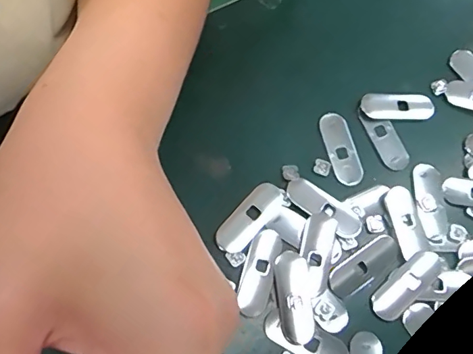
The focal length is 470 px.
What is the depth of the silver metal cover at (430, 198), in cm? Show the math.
Opposite edges: (424, 163), (437, 242)
Actual span ~ 5.1 cm
Apparent span = sqrt((437 - 424)**2 + (242 - 163)**2) = 80 px
Depth = focal length * actual span / apparent span = 470 * 5.1 / 80 = 30.0 cm
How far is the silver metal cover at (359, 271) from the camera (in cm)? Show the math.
Opposite edges: (331, 290), (396, 242)
Actual span ~ 4.8 cm
Apparent span = sqrt((396 - 331)**2 + (290 - 242)**2) = 81 px
Depth = focal length * actual span / apparent span = 470 * 4.8 / 81 = 27.9 cm
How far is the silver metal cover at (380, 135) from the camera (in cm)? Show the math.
Opposite edges: (359, 107), (394, 171)
Actual span ~ 4.8 cm
Apparent span = sqrt((394 - 359)**2 + (171 - 107)**2) = 73 px
Depth = focal length * actual span / apparent span = 470 * 4.8 / 73 = 30.9 cm
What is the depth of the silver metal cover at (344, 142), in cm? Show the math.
Opposite edges: (328, 113), (354, 185)
Actual span ~ 5.0 cm
Apparent span = sqrt((354 - 328)**2 + (185 - 113)**2) = 77 px
Depth = focal length * actual span / apparent span = 470 * 5.0 / 77 = 30.5 cm
